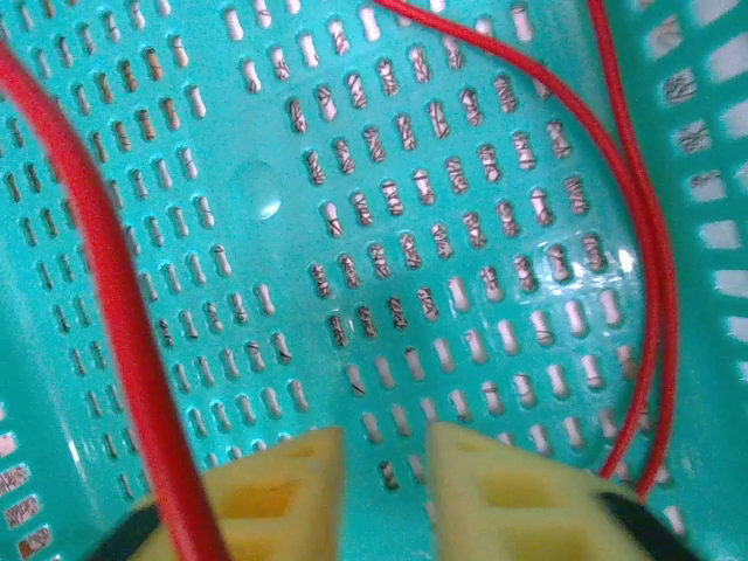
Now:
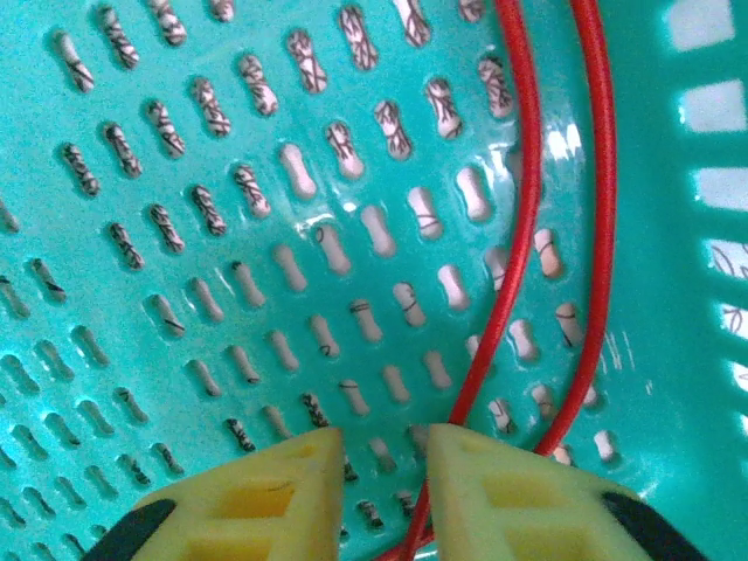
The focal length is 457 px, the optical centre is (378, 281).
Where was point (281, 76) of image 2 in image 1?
[461, 236]
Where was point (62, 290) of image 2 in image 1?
[292, 352]
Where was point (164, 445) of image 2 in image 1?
hidden
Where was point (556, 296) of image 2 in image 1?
[636, 394]
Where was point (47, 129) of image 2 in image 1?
[312, 253]
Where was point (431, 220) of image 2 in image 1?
[549, 332]
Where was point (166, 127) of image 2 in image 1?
[385, 259]
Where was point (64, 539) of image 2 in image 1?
hidden
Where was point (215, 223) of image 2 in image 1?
[404, 320]
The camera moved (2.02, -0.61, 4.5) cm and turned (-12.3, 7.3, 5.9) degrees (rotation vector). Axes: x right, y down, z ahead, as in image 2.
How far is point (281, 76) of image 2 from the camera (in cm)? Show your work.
Match in image 1: (461, 236)
Lens distortion: small
Corrected for the turn = (461, 236) rotated by (12.3, -7.3, -5.9) degrees = (394, 129)
Disparity in x = 394 - 281 = 113 px
Pixels from centre = 394 - 378 = 16 px
Depth = (focal length × move right - pixels from centre × move ahead) / disparity = (457 × 2.02 - 16 × 4.5) / 113 = (923.14 - 72) / 113 = 851.14 / 113 = 7.5 cm
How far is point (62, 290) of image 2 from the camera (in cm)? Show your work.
Match in image 1: (292, 352)
Lens distortion: small
Corrected for the turn = (292, 352) rotated by (12.3, -7.3, -5.9) degrees = (234, 266)
Disparity in x = 234 - 62 = 172 px
Pixels from centre = 234 - 378 = -144 px
Depth = (focal length × move right - pixels from centre × move ahead) / disparity = (457 × 2.02 - (-144) × 4.5) / 172 = (923.14 - (-648)) / 172 = 1571.14 / 172 = 9.1 cm
